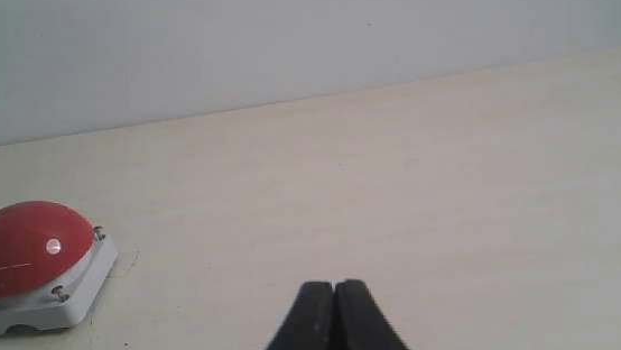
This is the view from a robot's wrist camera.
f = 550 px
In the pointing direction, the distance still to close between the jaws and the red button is 23.8 centimetres.
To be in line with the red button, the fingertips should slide 20.3 centimetres to the left.
